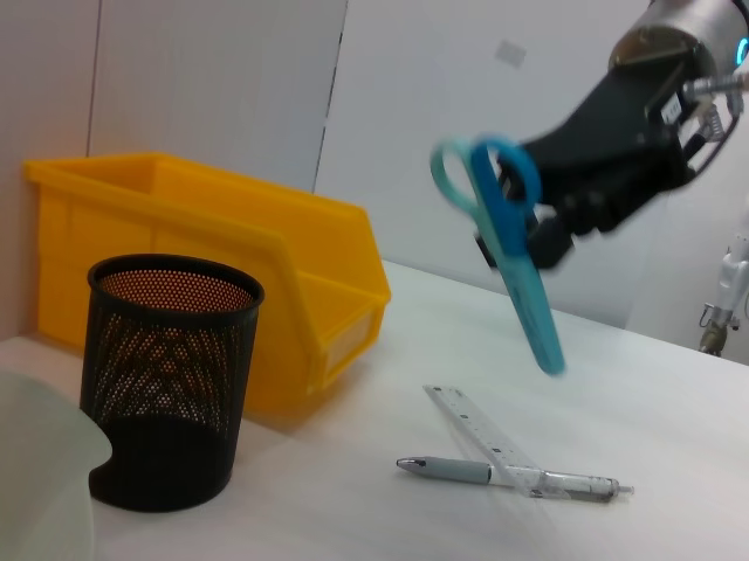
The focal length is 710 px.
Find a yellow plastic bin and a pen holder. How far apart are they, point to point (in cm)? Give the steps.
Yellow plastic bin: at (306, 244), depth ~ 54.2 cm
Pen holder: at (172, 320), depth ~ 31.1 cm
Offset in the image plane ~ 6.0 cm
Depth offset = 54.2 - 31.1 = 23.1 cm
Straight-line distance = sqrt(offset in the image plane**2 + depth offset**2) = sqrt(6.0**2 + 23.1**2) = 23.9 cm
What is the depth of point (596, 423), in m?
0.547
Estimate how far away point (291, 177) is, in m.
0.824
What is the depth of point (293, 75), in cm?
75.3
